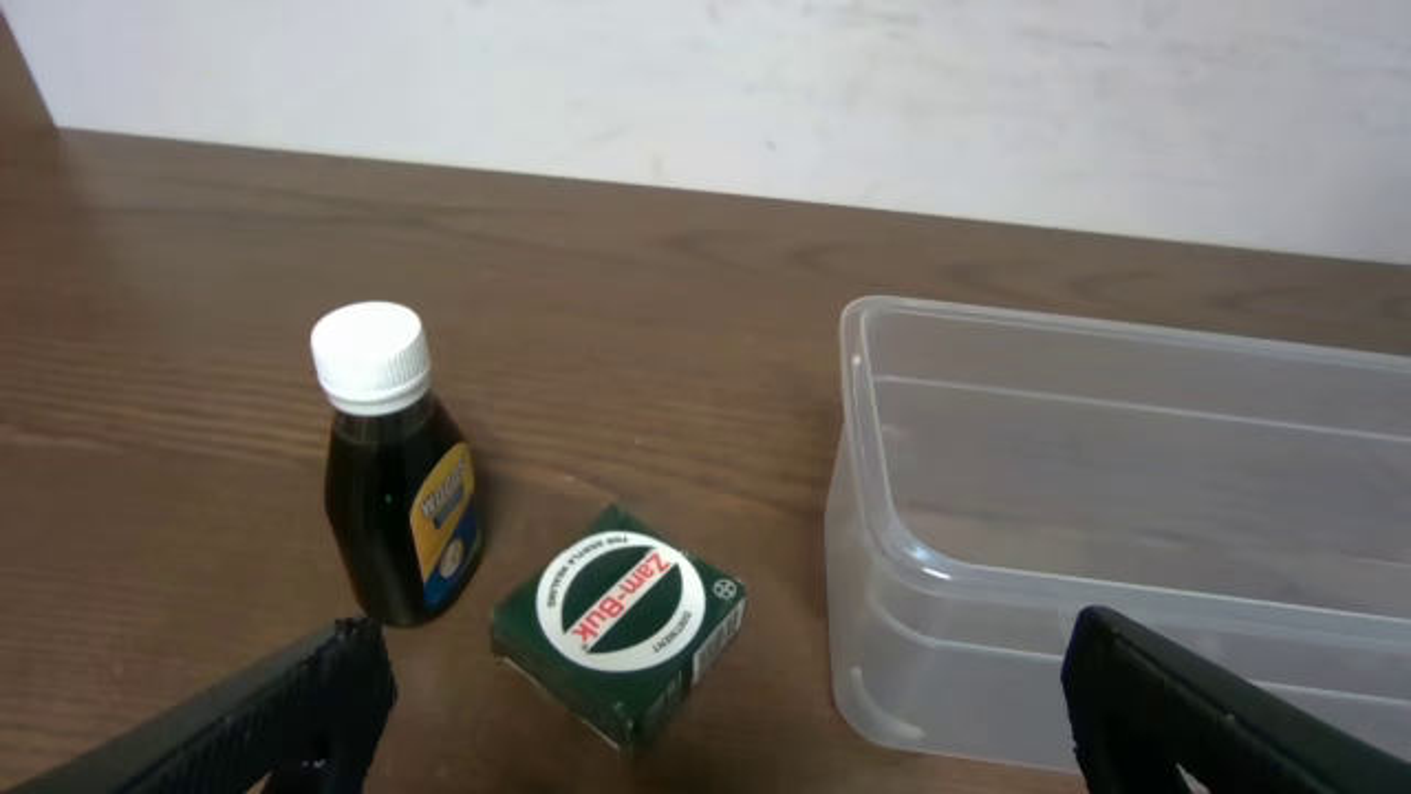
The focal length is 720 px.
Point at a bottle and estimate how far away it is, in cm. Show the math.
Pixel: (400, 477)
Opposite edges: (326, 474), (468, 451)
Size in pixels = sqrt((468 - 326)**2 + (474 - 451)**2) = 144 px
True size ~ 4.4 cm
Distance from the camera = focal length * true size / size in pixels = 720 * 4.4 / 144 = 22.0 cm
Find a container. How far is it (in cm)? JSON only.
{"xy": [1143, 470], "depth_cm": 31.6}
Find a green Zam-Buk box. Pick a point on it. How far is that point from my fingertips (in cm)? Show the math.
Where the fingertips would meet: at (703, 652), depth ~ 9.5 cm
Green Zam-Buk box: at (614, 627), depth ~ 23.1 cm
Ahead = object depth - fingertip depth = 23.1 - 9.5 = 13.6 cm
Right of the fingertips ~ -3.0 cm
Down from the fingertips ~ 4.0 cm
Straight-line distance = sqrt(ahead**2 + right**2 + down**2) = sqrt(13.6**2 + (-3.0)**2 + 4.0**2) = 14.5 cm
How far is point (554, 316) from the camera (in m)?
0.422
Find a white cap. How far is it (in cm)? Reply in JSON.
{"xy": [364, 340], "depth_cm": 20.1}
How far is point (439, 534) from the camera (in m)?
0.239
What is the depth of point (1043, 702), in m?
0.214
